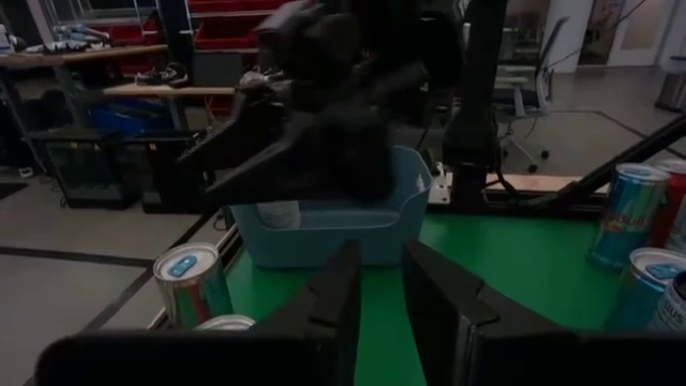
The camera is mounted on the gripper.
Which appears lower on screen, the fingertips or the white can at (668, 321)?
The white can at (668, 321) is lower in the shot.
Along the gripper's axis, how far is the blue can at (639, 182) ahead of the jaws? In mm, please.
Roughly 285 millimeters.
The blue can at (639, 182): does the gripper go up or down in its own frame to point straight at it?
Shift down.
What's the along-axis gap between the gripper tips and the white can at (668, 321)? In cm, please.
Around 7.8 centimeters to go.
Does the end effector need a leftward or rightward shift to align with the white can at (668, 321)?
Easy: right.
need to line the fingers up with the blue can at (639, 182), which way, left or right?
For the blue can at (639, 182), it's right.
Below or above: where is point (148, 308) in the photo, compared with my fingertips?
Point (148, 308) appears below the fingertips in the photo.
